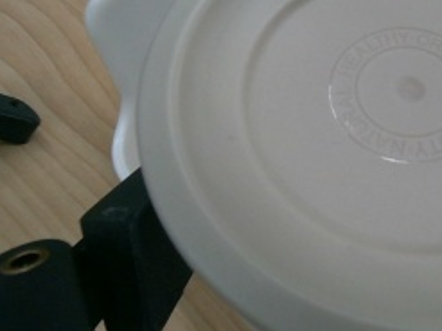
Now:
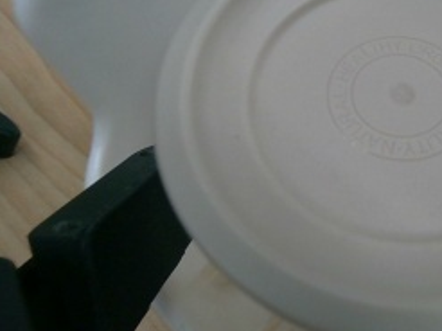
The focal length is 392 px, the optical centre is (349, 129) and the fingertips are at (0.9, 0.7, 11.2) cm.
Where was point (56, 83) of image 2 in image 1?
[68, 85]
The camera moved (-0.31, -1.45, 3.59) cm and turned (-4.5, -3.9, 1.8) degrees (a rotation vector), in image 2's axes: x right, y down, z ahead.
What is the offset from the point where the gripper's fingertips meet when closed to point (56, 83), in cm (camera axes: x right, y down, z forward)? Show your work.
Match in image 1: (68, 85)
Lens distortion: small
Without the rotation = (68, 85) rotated by (4.5, 3.9, -1.8) degrees = (102, 64)
Shift in x = 102 - 56 = 46 px
Pixels from centre = 102 - 349 = -247 px
Depth = (focal length * move right - pixels from centre * move ahead) / shift = (392 * (-0.31) - (-247) * 3.59) / 46 = (-121.52 - (-886.73)) / 46 = 765.21 / 46 = 16.6 cm
Right of the camera: about -12.6 cm
Down from the camera: about -1.9 cm
Offset = (right, down, depth) - fingertips = (-12.6, -1.9, 16.6) - (0.9, 0.7, 11.2) = (-13.5, -2.6, 5.4) cm
Between the fingers? no
